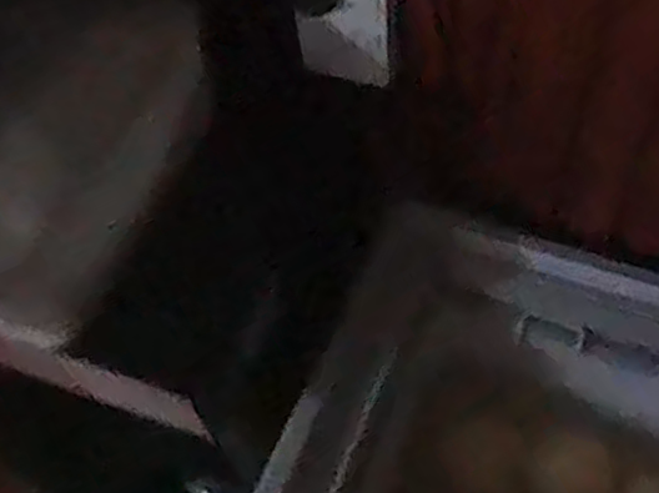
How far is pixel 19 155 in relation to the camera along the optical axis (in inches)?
26.54

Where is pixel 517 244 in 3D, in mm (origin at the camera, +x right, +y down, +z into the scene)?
(203, -2, 838)

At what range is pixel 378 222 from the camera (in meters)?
0.819

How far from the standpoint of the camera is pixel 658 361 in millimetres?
818

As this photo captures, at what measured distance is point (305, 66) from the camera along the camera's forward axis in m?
0.776

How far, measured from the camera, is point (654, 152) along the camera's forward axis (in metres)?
0.751

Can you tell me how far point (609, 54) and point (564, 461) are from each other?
443mm

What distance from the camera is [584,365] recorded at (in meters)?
0.851

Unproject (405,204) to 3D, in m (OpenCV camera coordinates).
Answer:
(0.081, -0.043, 0.830)

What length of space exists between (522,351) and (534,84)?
0.300 metres

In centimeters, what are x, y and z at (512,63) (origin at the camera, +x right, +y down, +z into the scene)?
(17.0, -16.7, 73.3)

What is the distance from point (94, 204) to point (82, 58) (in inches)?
4.77

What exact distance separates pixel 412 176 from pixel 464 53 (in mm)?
138

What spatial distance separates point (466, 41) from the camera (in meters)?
0.728

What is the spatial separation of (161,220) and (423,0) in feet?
0.994

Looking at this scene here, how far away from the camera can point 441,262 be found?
855 mm

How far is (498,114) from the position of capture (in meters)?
0.768
